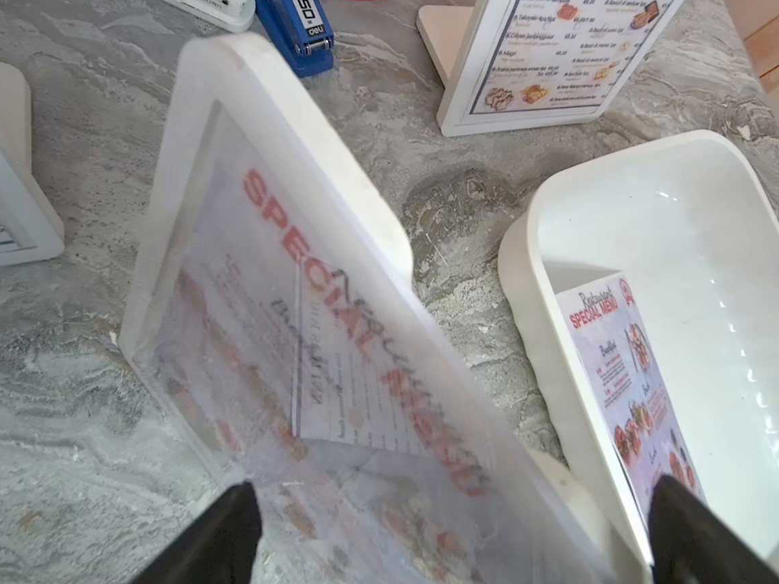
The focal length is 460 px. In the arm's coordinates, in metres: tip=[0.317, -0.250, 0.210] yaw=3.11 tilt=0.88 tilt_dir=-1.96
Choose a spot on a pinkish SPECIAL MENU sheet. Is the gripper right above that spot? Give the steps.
Pinkish SPECIAL MENU sheet: pixel (306, 261)
Going straight down, the gripper lands at: (452, 498)
Gap right in the image ≈ -0.033 m
Gap up in the image ≈ 0.044 m
Image right, in the arm's axes = (cos(yaw), sin(yaw)) = (cos(3.11), sin(3.11)) = (-1.000, 0.032)
Image up, in the arm's axes = (-sin(yaw), cos(yaw)) = (-0.032, -1.000)
Move = gap right × image right + gap up × image up = -0.033 × (-1.000, 0.032) + 0.044 × (-0.032, -1.000) = (0.032, -0.045) m
New position = tip + move = (0.317, -0.250) + (0.032, -0.045) = (0.349, -0.295) m
Distance to move = √(0.032² + (-0.045)²) = 0.055 m
Lined up (within 0.02 m)? 0.055 ≥ 0.02, so no
